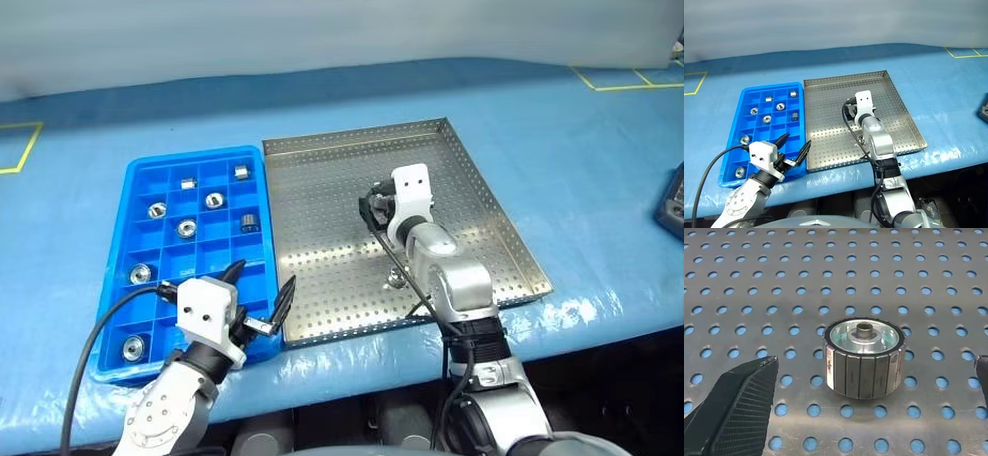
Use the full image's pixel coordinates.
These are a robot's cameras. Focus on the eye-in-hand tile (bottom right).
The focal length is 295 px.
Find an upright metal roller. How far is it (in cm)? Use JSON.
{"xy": [864, 358], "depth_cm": 12.8}
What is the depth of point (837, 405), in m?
0.153
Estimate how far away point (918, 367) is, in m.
0.166
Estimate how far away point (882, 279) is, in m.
0.209
